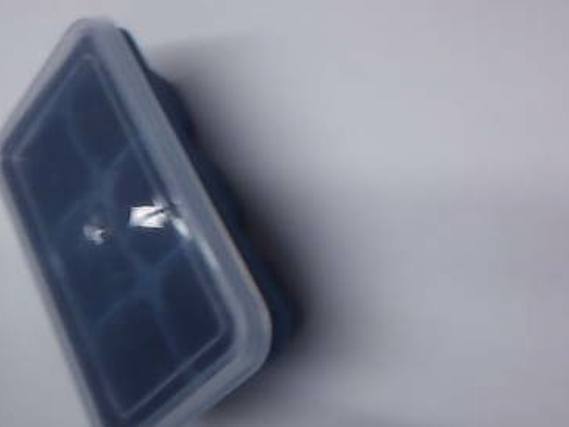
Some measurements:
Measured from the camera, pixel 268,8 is 22.7 cm away.
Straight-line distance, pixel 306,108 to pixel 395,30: 3.3 cm.
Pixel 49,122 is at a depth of 21.4 cm.
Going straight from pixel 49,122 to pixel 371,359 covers 11.9 cm.
